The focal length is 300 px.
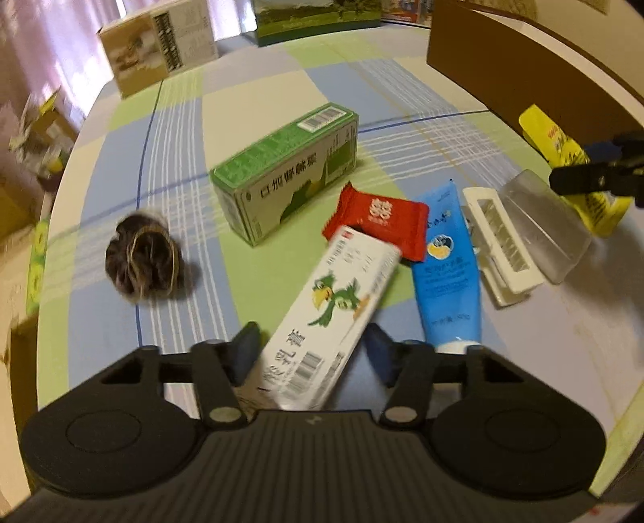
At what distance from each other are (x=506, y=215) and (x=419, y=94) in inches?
8.77

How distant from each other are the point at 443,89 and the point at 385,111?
116 millimetres

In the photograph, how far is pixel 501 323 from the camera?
0.166 metres

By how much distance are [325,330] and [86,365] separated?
0.579 ft

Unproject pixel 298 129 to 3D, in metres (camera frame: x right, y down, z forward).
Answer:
(-0.012, -0.087, 0.194)

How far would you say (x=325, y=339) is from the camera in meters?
0.140

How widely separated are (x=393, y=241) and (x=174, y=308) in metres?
0.150

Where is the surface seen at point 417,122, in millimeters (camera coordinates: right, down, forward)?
(109, -143, 285)

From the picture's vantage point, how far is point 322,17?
42.4cm

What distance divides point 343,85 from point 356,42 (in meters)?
0.186

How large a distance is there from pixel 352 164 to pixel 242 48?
15.29 inches

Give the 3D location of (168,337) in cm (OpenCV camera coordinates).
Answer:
(-9.5, 5.3, 17.3)

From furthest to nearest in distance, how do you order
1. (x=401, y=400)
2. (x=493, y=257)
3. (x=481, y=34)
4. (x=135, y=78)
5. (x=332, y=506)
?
(x=135, y=78) > (x=481, y=34) > (x=493, y=257) > (x=401, y=400) > (x=332, y=506)

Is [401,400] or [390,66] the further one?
[390,66]

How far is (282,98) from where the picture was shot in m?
0.319

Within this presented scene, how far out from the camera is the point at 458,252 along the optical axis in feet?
0.554

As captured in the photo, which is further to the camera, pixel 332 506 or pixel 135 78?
pixel 135 78

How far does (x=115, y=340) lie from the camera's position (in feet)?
0.563

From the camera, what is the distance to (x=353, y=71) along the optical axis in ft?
1.161

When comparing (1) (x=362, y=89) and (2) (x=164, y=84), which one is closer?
(1) (x=362, y=89)

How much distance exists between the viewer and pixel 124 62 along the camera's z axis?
0.323m

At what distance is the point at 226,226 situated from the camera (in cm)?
22.0

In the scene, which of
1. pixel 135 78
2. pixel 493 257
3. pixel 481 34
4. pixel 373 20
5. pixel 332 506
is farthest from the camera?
pixel 373 20
